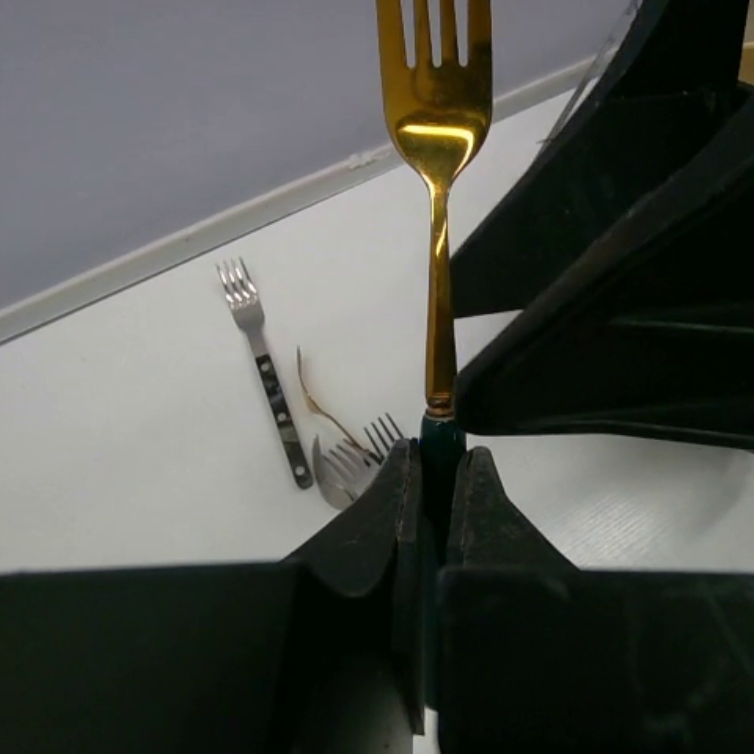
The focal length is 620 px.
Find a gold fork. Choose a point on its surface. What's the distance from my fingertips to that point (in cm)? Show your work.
Where the fingertips would meet: at (446, 452), depth ~ 14.9 cm
Gold fork: at (437, 106), depth ~ 13.4 cm
Ahead = object depth - fingertip depth = 13.4 - 14.9 = -1.5 cm
Right of the fingertips ~ -0.2 cm
Down from the fingertips ~ -7.8 cm
Distance = sqrt(ahead**2 + right**2 + down**2) = sqrt((-1.5)**2 + (-0.2)**2 + (-7.8)**2) = 7.9 cm
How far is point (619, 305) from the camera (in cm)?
11.2
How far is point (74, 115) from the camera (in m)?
0.45
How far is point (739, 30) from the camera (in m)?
0.14
